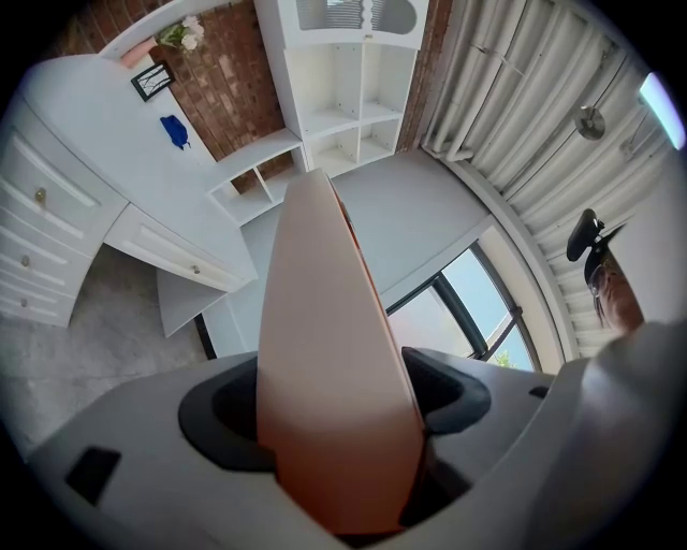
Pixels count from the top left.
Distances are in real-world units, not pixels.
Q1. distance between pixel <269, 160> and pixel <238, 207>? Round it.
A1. 36 cm.

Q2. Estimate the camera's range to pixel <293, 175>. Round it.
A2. 88 cm.

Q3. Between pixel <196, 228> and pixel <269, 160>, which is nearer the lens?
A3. Pixel <196, 228>.

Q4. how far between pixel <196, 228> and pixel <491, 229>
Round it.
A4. 211 cm.

